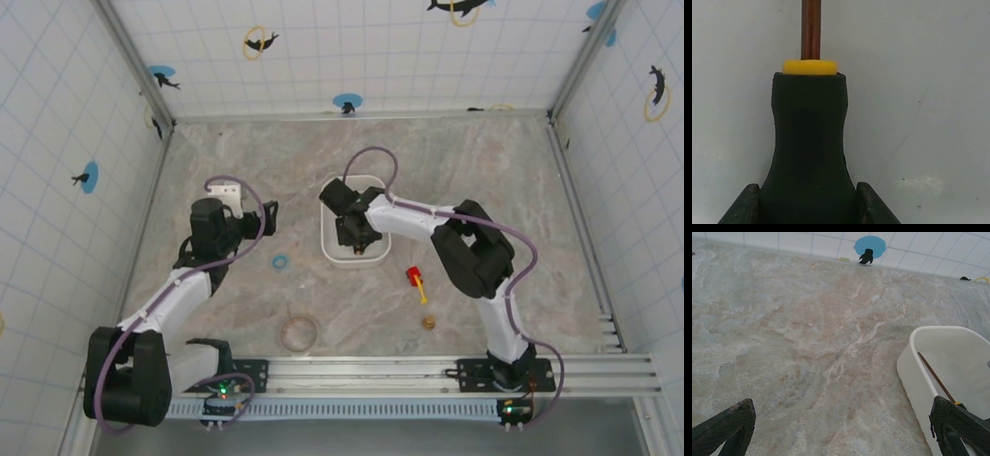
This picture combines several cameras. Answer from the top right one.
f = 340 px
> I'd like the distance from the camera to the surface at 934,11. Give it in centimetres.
9.6 centimetres
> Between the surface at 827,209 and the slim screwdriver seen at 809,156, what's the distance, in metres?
0.013 metres
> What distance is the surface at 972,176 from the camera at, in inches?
4.2 inches
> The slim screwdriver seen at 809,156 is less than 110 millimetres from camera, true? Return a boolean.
true
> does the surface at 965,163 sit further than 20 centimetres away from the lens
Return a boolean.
false
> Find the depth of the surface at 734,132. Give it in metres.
0.098 metres
